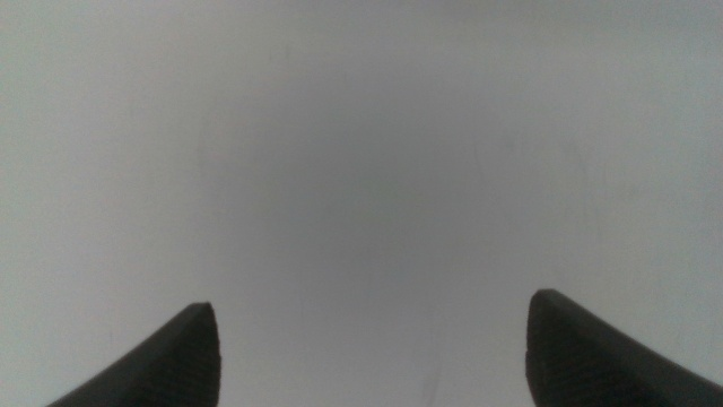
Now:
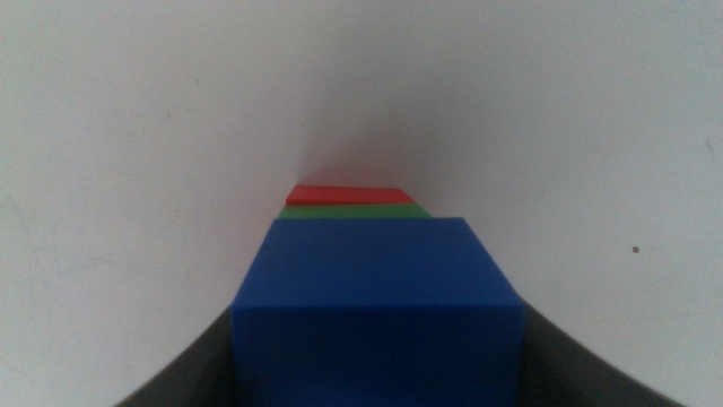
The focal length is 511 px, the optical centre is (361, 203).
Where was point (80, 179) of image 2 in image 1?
[633, 128]
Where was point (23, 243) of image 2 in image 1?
[592, 177]
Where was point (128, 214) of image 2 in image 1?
[669, 155]
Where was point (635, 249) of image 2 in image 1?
out of view
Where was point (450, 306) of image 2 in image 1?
moved
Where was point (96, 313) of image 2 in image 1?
[648, 235]
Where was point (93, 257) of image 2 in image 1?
[644, 189]
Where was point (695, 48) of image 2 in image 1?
out of view
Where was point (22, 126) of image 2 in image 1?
[591, 89]
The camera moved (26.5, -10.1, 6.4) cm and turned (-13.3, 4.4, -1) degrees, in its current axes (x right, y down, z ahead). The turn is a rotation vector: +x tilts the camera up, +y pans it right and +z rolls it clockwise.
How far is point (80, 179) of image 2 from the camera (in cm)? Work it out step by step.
Same point in image 1: (633, 128)
Lens distortion: small
With the camera's turn undone = (633, 128) rotated by (13.3, -4.4, 1) degrees = (602, 10)
Shift in x = 602 − 80 = 522 px
Pixels from centre = 602 − 361 = 241 px
Depth = (focal length × move right − pixels from centre × move ahead) ÷ shift = (511 × 26.5 − 241 × 6.4) ÷ 522 = (13541.5 − 1542.4) ÷ 522 = 11999.1 ÷ 522 = 23.0 cm
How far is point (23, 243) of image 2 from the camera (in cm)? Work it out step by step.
Same point in image 1: (592, 177)
Lens distortion: small
With the camera's turn undone = (592, 177) rotated by (13.3, -4.4, 1) degrees = (555, 61)
Shift in x = 555 − 23 = 532 px
Pixels from centre = 555 − 361 = 194 px
Depth = (focal length × move right − pixels from centre × move ahead) ÷ shift = (511 × 26.5 − 194 × 6.4) ÷ 532 = (13541.5 − 1241.6) ÷ 532 = 12299.9 ÷ 532 = 23.1 cm
